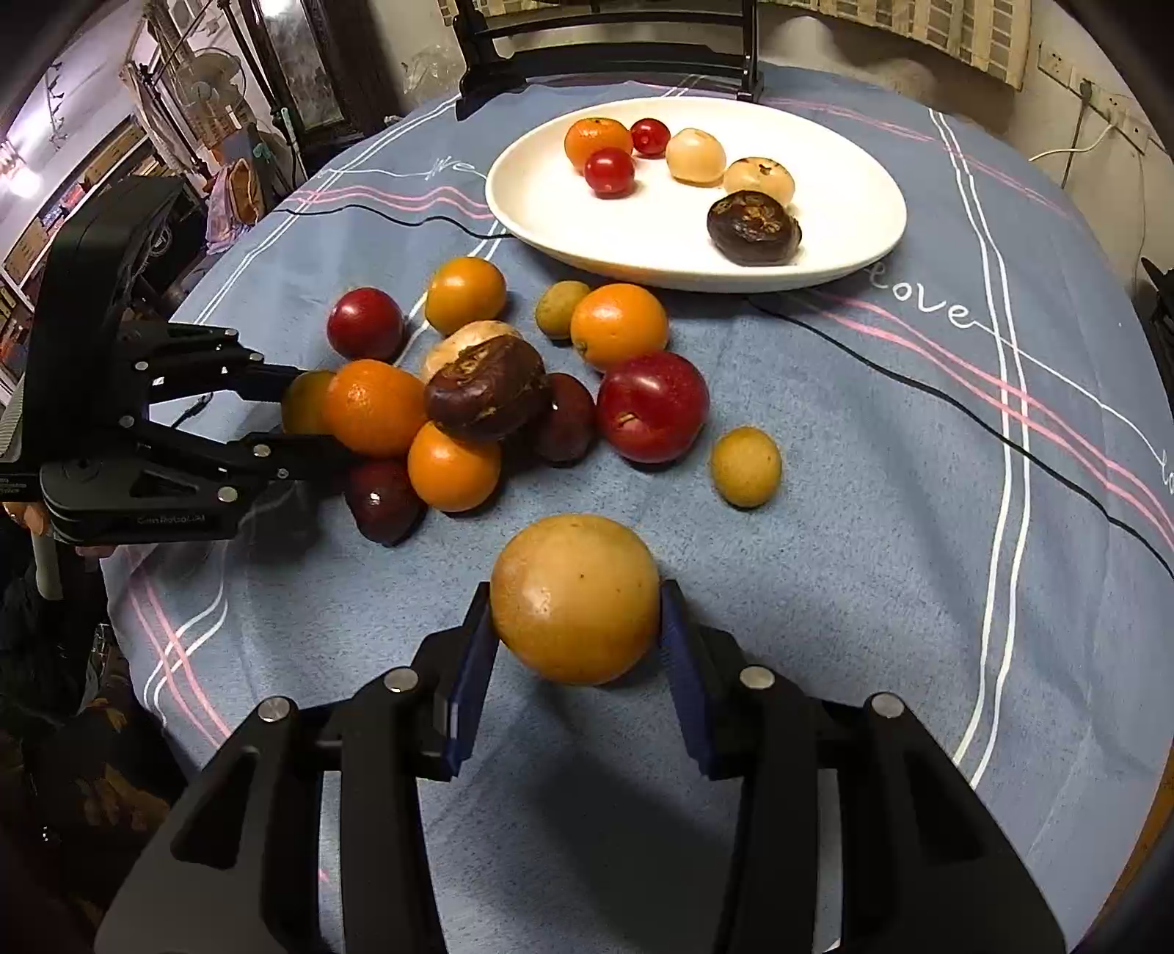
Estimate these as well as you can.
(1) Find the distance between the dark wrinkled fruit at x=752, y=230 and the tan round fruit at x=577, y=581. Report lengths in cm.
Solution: ~18.0cm.
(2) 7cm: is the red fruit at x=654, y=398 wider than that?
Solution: No.
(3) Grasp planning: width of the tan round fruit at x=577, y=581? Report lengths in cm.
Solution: ~4.2cm.
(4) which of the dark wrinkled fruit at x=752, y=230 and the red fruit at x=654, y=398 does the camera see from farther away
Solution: The dark wrinkled fruit.
